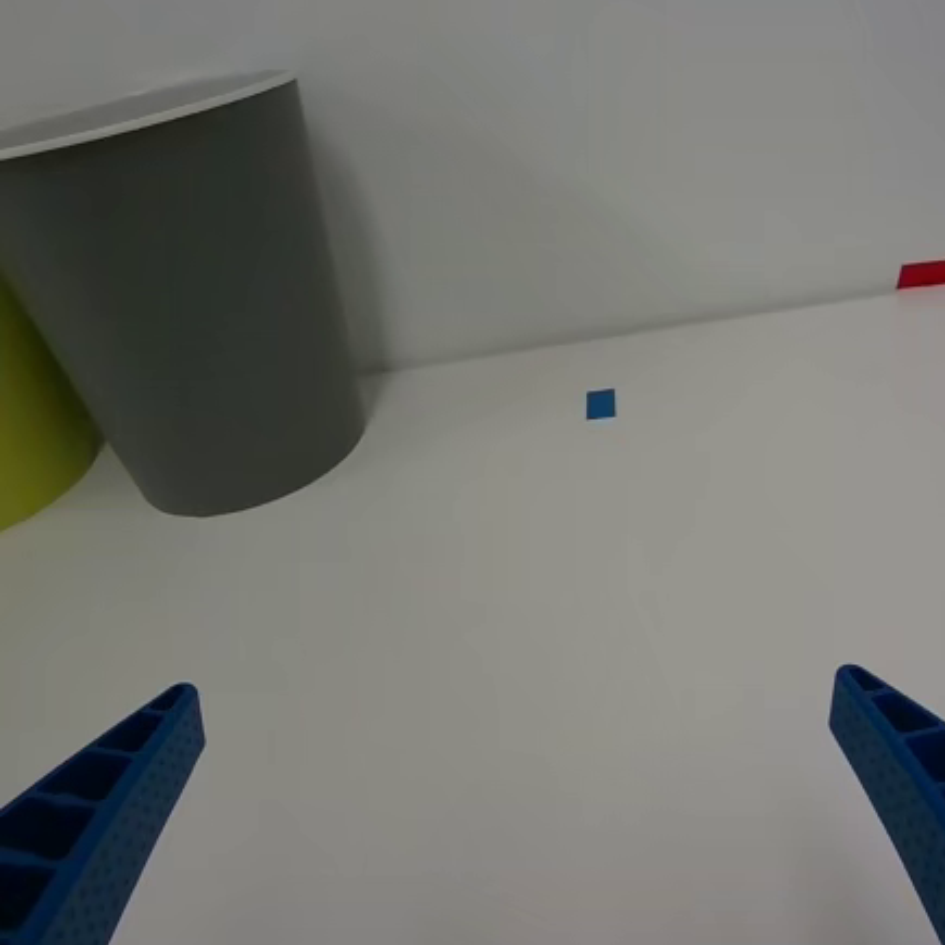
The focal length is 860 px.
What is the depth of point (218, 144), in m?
0.42
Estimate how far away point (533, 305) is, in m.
0.64
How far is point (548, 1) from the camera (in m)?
0.53
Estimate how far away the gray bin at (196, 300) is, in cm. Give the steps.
Real size ≈ 17.0 cm
Edge pixels: (40, 333), (335, 270)
Apparent size = √((335 - 40)² + (333 - 270)²) = 302 px
Distance = focal length · real size / apparent size = 860 · 17.0 / 302 = 48.4 cm
